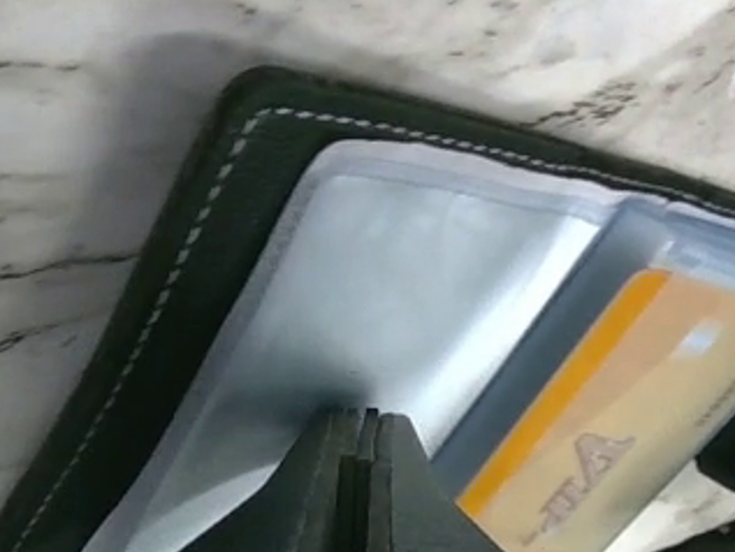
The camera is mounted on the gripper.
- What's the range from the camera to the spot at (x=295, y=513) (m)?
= 0.097
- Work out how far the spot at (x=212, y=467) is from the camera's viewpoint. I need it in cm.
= 13.8
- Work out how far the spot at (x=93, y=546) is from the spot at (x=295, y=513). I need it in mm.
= 56
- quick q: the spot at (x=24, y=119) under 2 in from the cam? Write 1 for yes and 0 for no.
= 0
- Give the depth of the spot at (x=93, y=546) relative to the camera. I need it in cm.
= 13.9
